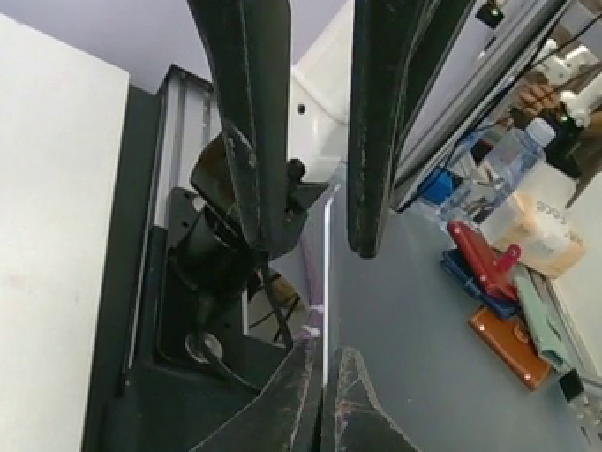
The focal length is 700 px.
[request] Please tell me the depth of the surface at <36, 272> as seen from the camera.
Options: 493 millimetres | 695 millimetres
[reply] 493 millimetres
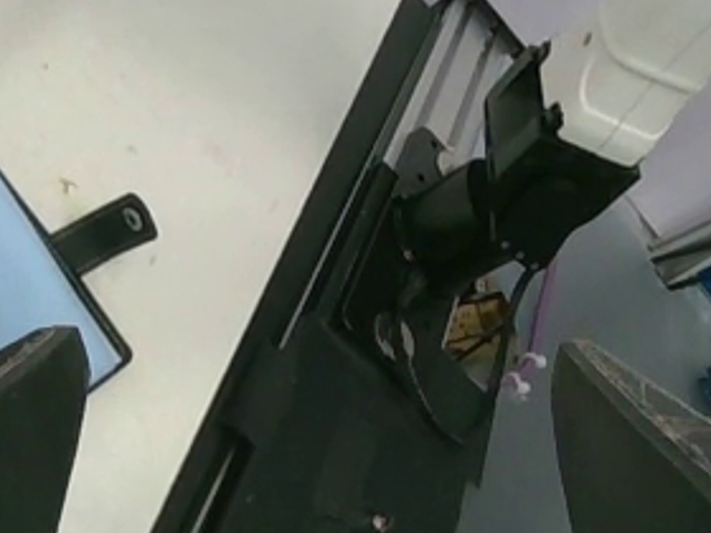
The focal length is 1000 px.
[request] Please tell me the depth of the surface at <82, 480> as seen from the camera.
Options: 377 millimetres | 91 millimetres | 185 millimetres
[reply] 377 millimetres
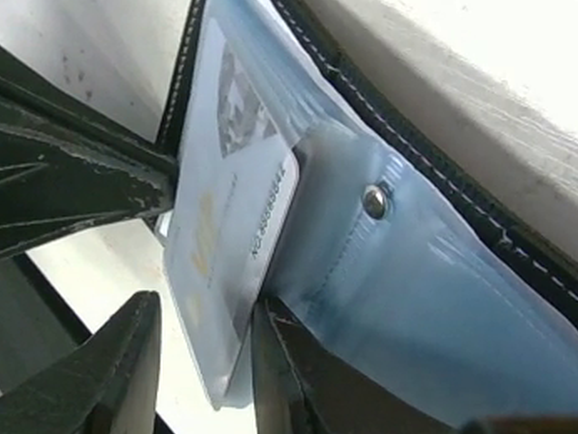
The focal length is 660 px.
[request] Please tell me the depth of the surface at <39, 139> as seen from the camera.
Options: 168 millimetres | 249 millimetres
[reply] 168 millimetres
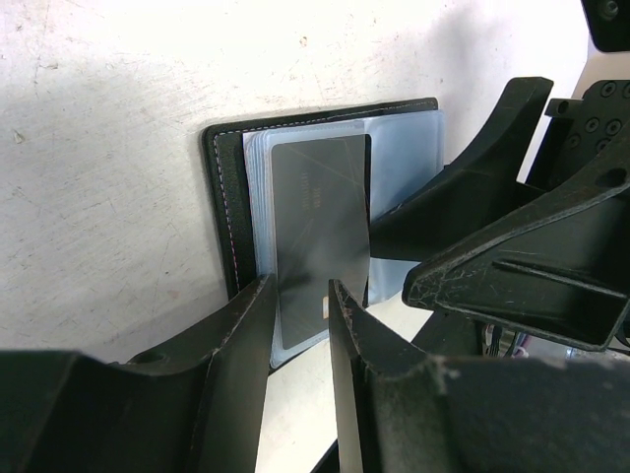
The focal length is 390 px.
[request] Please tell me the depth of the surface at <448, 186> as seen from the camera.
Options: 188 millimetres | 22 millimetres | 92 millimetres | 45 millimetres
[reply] 188 millimetres
